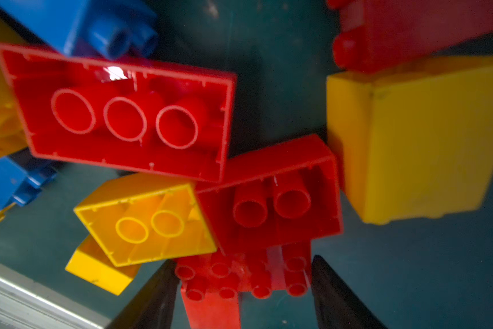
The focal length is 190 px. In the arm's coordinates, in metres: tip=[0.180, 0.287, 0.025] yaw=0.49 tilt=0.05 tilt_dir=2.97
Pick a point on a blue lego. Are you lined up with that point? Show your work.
Blue lego: at (83, 27)
Spot straight below the gripper: (236, 270)
Gap right in the picture ≈ -0.037 m
Gap up in the picture ≈ 0.094 m
Picture right, in the arm's axes = (cos(yaw), sin(yaw)) = (cos(0.49), sin(0.49)) = (0.882, 0.471)
Picture up, in the arm's axes = (-sin(yaw), cos(yaw)) = (-0.471, 0.882)
Move = gap right × picture right + gap up × picture up = -0.037 × (0.882, 0.471) + 0.094 × (-0.471, 0.882) = (-0.077, 0.065) m
New position = tip + move = (0.180, 0.287) + (-0.077, 0.065) = (0.103, 0.352) m
Distance to move = √((-0.077)² + 0.065²) = 0.101 m
Lined up (within 0.02 m)? 0.101 ≥ 0.02, so no
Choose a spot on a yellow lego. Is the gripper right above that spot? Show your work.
Yellow lego: at (140, 214)
Spot straight below the gripper: (236, 270)
Gap right in the picture ≈ -0.038 m
Gap up in the picture ≈ 0.035 m
Picture right, in the arm's axes = (cos(yaw), sin(yaw)) = (cos(0.49), sin(0.49)) = (0.882, 0.471)
Picture up, in the arm's axes = (-sin(yaw), cos(yaw)) = (-0.471, 0.882)
Move = gap right × picture right + gap up × picture up = -0.038 × (0.882, 0.471) + 0.035 × (-0.471, 0.882) = (-0.050, 0.013) m
New position = tip + move = (0.180, 0.287) + (-0.050, 0.013) = (0.130, 0.300) m
Distance to move = √((-0.050)² + 0.013²) = 0.052 m
Lined up (within 0.02 m)? 0.052 ≥ 0.02, so no
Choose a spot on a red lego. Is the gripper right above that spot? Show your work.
Red lego: at (109, 122)
Spot straight below the gripper: (236, 270)
Gap right in the picture ≈ -0.039 m
Gap up in the picture ≈ 0.071 m
Picture right, in the arm's axes = (cos(yaw), sin(yaw)) = (cos(0.49), sin(0.49)) = (0.882, 0.471)
Picture up, in the arm's axes = (-sin(yaw), cos(yaw)) = (-0.471, 0.882)
Move = gap right × picture right + gap up × picture up = -0.039 × (0.882, 0.471) + 0.071 × (-0.471, 0.882) = (-0.068, 0.044) m
New position = tip + move = (0.180, 0.287) + (-0.068, 0.044) = (0.112, 0.331) m
Distance to move = √((-0.068)² + 0.044²) = 0.081 m
Lined up (within 0.02 m)? 0.081 ≥ 0.02, so no
